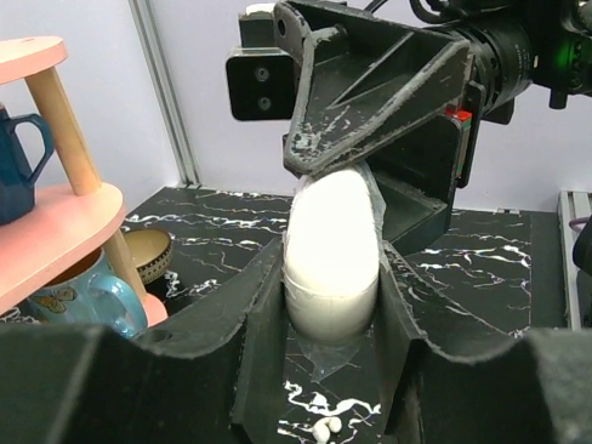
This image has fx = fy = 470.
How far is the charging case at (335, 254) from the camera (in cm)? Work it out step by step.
Physical size ≈ 2.3 cm
Opposite edges: (284, 254), (379, 254)
Size in the image = 379 - 284 = 95 px
Distance = focal length × physical size / size in the image = 470 × 2.3 / 95 = 11.4 cm
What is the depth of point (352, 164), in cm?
14.5
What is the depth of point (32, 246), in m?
0.440
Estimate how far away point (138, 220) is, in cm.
86.2
